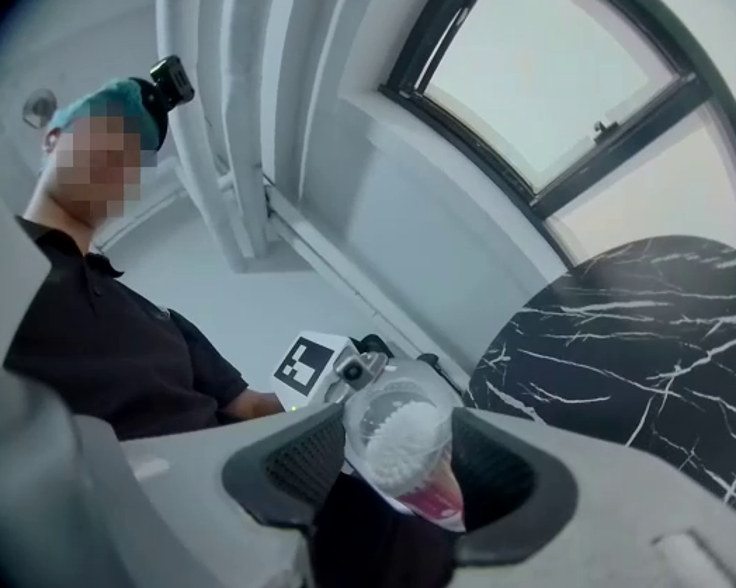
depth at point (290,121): 85 cm
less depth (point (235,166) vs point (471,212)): Point (471,212)
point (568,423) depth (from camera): 24 cm
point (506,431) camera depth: 6 cm
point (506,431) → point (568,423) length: 41 cm
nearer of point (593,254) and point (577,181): Point (577,181)
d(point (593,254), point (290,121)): 154 cm
